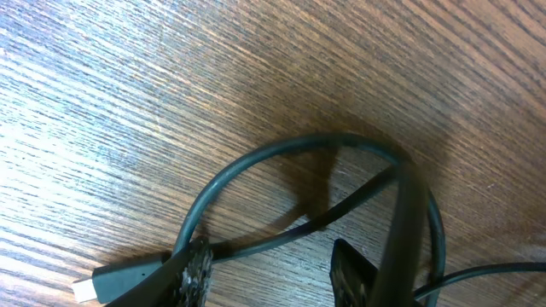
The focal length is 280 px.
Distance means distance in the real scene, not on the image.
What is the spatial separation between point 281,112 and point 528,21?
0.265 ft

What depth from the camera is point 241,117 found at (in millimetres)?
86

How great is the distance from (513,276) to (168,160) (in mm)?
159

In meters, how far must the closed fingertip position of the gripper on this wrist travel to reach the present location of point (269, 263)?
0.015

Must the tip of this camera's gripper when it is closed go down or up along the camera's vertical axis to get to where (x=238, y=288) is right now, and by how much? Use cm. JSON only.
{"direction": "down", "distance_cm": 2.0}

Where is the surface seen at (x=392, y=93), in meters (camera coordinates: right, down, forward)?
(0.038, -0.020, 0.088)

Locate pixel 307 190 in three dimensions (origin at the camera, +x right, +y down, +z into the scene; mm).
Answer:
(12, 13, 98)

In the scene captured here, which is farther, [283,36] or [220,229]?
[220,229]

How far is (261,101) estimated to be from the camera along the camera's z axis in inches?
3.33

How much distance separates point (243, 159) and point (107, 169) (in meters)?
0.043

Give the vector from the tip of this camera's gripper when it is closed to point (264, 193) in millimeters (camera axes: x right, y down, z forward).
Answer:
(-2, -20, 1)

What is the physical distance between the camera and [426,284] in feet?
0.399

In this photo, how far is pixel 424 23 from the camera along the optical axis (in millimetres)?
81

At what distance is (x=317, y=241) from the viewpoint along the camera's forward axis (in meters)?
0.107

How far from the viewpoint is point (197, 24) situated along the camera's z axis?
0.075 meters

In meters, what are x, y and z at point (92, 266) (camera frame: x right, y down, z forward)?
(-0.066, 0.041, 0.099)

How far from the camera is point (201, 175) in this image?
0.091m

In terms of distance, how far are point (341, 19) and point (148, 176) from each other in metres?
0.076

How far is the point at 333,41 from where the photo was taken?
3.17 inches

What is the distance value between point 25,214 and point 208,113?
69mm

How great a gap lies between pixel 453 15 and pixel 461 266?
0.103m

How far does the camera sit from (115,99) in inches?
3.13

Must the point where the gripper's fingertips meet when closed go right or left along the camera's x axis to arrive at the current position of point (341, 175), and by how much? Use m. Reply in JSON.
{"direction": "right", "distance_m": 0.025}
